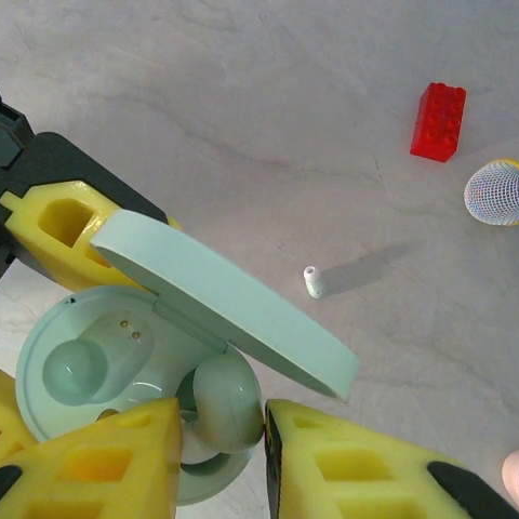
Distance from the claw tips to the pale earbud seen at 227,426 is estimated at 0.006m.
